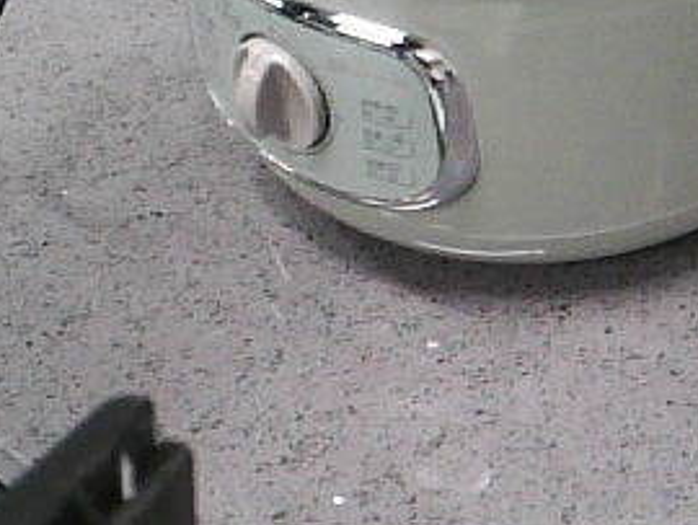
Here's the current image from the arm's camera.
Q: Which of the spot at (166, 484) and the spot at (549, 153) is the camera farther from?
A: Between the spot at (166, 484) and the spot at (549, 153), the object deeper in the scene is the spot at (549, 153).
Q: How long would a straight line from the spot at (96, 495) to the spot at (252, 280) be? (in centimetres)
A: As the crow flies, the spot at (96, 495) to the spot at (252, 280) is 36.8 cm.
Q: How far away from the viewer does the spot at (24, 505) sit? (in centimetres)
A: The range from the camera to the spot at (24, 505) is 9.6 cm.
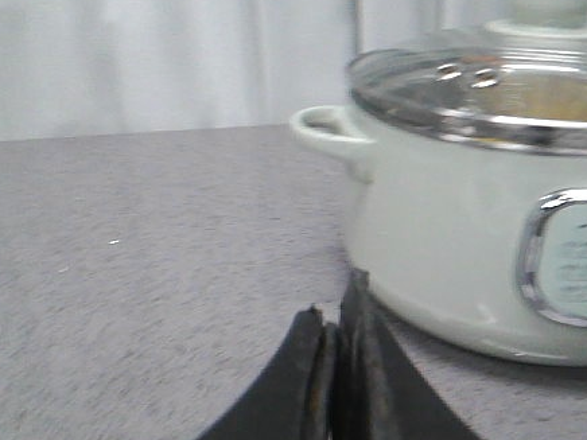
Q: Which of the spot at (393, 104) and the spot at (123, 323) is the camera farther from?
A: Between the spot at (393, 104) and the spot at (123, 323), the object deeper in the scene is the spot at (123, 323).
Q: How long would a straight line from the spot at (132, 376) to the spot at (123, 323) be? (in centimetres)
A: As the crow flies, the spot at (132, 376) to the spot at (123, 323) is 5.5 cm.
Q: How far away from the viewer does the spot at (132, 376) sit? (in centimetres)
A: The range from the camera to the spot at (132, 376) is 37.3 cm.
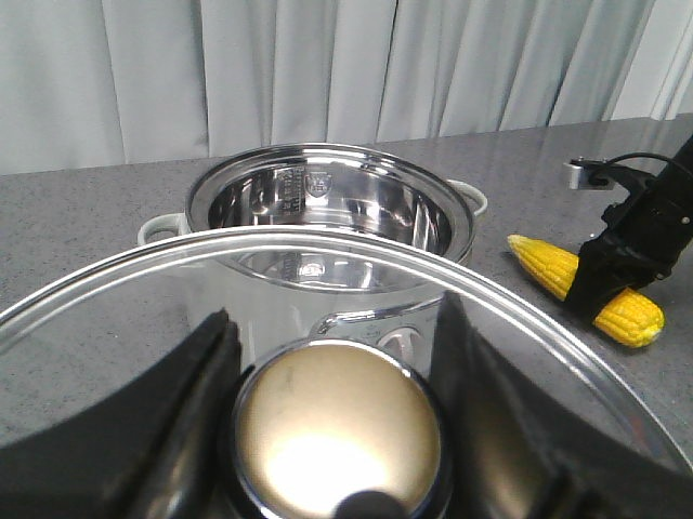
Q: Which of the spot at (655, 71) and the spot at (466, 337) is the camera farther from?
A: Between the spot at (655, 71) and the spot at (466, 337), the object deeper in the scene is the spot at (655, 71).
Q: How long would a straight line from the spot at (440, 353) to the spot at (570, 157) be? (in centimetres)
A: As the crow flies, the spot at (440, 353) to the spot at (570, 157) is 91.1 cm.
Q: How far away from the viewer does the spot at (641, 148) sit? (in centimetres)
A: The range from the camera to the spot at (641, 148) is 100.1 cm.
